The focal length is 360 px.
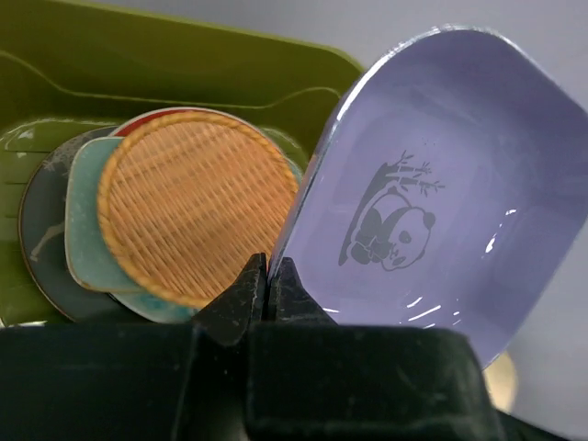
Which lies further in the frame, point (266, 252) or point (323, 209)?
point (266, 252)

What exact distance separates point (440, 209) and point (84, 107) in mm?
341

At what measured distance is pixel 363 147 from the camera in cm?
15.2

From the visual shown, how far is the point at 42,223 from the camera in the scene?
302 millimetres

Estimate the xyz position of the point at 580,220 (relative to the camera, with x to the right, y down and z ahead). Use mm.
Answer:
(141, -1, 171)

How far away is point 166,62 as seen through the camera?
319 mm

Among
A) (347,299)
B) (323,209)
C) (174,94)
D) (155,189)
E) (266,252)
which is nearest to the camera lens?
(323,209)

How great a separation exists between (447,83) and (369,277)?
9.3 centimetres

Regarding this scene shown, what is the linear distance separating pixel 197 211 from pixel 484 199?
20.8 centimetres

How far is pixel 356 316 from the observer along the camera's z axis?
0.589 feet

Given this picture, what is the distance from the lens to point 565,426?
0.550 meters

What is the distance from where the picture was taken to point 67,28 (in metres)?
0.262

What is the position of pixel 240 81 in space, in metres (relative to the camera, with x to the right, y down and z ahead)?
(-0.048, -0.146, 0.368)

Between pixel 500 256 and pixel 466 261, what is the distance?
0.057 feet

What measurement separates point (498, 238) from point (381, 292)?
0.238 feet

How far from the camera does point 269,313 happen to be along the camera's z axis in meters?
0.090

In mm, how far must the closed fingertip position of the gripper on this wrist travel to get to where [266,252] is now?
163

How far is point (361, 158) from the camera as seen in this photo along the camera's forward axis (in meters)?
0.154

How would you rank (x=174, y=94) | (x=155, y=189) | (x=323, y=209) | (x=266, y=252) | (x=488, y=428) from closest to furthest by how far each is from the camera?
1. (x=488, y=428)
2. (x=323, y=209)
3. (x=155, y=189)
4. (x=266, y=252)
5. (x=174, y=94)

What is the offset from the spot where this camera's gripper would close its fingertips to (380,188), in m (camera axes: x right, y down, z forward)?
(0.048, -0.033, 0.014)

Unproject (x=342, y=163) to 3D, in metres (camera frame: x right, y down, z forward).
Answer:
(0.023, -0.025, 0.150)

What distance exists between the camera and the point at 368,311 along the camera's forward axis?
183 millimetres

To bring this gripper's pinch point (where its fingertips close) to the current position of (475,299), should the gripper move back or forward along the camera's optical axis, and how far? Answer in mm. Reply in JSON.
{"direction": "forward", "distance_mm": 46}

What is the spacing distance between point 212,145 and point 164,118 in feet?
0.151

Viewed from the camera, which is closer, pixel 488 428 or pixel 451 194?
pixel 488 428

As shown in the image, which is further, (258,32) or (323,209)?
(258,32)

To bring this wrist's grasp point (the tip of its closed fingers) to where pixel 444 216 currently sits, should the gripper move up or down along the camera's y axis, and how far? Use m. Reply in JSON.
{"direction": "up", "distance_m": 0.021}
